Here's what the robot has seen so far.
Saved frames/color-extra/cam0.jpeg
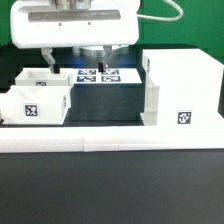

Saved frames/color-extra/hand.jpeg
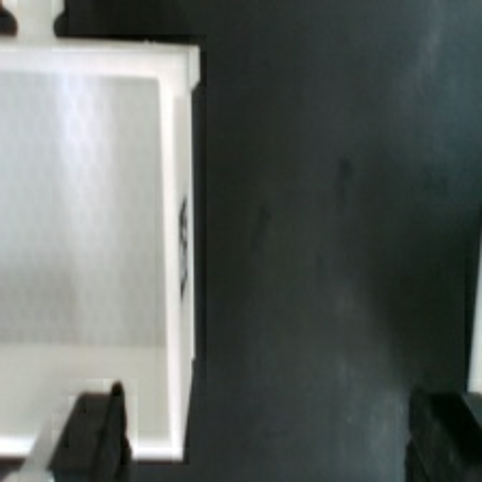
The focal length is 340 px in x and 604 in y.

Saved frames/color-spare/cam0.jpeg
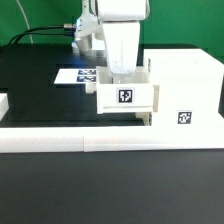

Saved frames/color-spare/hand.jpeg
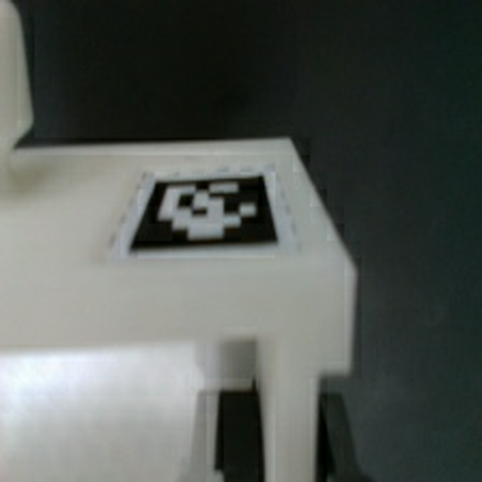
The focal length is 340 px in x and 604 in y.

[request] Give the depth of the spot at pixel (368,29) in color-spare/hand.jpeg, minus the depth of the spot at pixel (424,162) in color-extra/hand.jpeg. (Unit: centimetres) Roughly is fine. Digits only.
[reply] -4
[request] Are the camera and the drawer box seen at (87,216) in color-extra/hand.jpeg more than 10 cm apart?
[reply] Yes.
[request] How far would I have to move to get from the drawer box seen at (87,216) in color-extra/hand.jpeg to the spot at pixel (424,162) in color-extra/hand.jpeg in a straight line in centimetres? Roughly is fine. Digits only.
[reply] 16
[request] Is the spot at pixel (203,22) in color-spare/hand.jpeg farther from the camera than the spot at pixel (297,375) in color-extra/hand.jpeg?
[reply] No.
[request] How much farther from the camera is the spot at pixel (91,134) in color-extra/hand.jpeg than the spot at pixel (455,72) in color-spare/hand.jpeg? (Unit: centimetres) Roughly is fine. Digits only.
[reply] 2
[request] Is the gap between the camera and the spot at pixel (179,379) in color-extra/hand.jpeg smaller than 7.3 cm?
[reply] No.
